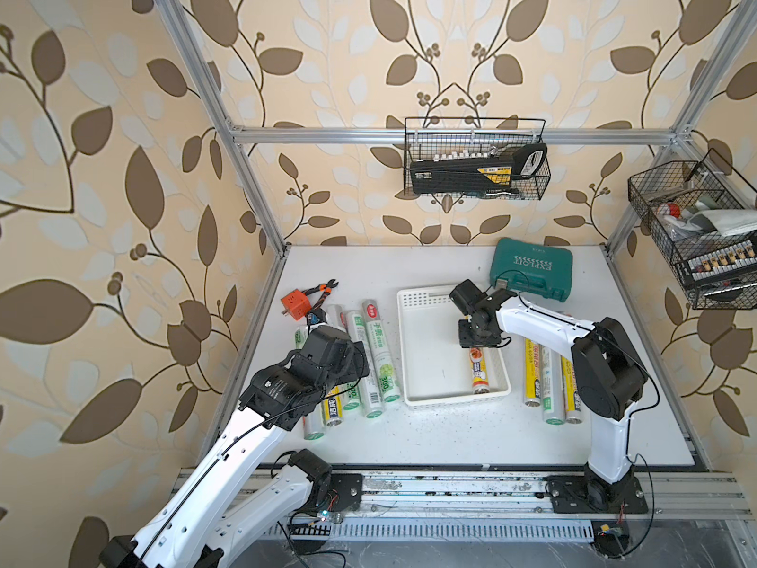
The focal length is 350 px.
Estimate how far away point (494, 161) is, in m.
0.82
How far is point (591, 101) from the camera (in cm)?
87.9
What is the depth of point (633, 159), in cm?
100.6
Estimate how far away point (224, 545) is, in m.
0.47
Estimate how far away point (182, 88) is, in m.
0.80
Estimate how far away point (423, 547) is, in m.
0.70
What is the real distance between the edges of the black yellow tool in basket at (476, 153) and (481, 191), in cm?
9.3
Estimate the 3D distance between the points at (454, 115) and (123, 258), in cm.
78.7
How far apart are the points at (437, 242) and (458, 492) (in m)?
0.78
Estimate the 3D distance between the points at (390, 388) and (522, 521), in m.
0.40
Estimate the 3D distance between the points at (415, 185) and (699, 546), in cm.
97.8
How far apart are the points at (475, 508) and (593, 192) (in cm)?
93.9
